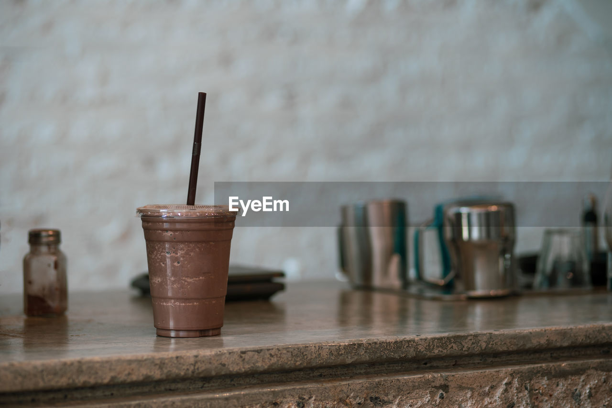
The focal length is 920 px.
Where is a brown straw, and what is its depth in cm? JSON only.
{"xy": [196, 148], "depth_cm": 86.2}
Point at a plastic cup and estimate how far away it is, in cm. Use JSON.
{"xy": [188, 266], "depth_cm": 83.6}
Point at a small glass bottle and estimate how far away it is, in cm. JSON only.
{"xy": [45, 275], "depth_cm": 104.5}
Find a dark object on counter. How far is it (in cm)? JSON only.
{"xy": [235, 283], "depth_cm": 116.7}
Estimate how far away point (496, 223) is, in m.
1.168
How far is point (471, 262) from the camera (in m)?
1.189
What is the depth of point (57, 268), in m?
1.046
